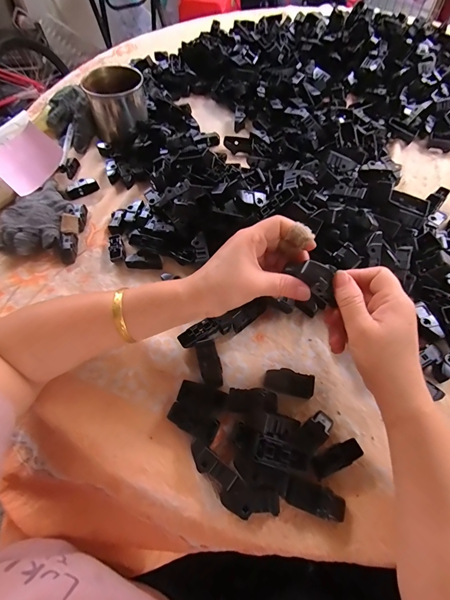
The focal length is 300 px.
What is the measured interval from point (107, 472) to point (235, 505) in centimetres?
12.6

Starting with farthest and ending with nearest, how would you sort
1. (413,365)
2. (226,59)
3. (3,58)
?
1. (3,58)
2. (226,59)
3. (413,365)

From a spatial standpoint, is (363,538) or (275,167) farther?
(275,167)

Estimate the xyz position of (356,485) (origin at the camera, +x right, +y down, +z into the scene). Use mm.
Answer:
(120, 168, 271)

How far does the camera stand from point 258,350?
33.7 cm

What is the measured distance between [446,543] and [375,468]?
0.228ft

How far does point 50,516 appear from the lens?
1.061 feet

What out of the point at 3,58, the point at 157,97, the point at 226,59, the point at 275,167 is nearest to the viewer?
the point at 275,167

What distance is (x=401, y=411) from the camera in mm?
222

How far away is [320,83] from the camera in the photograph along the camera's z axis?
534 mm

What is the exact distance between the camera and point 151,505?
0.898ft

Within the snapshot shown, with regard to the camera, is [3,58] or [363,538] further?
[3,58]

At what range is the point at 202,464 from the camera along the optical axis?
10.37 inches

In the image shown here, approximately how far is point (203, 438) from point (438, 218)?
407 mm

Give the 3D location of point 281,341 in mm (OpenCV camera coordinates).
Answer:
(64, 48, 340)

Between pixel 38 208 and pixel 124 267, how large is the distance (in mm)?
153

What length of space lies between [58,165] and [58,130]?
118 millimetres

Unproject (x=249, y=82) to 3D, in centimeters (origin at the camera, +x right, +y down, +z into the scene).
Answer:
(4.4, -39.0, 53.3)

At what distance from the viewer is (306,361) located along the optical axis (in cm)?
33.0

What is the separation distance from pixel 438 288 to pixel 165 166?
0.386m

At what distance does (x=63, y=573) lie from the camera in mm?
239

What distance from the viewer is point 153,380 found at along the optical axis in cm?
32.2

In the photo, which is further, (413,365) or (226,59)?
(226,59)
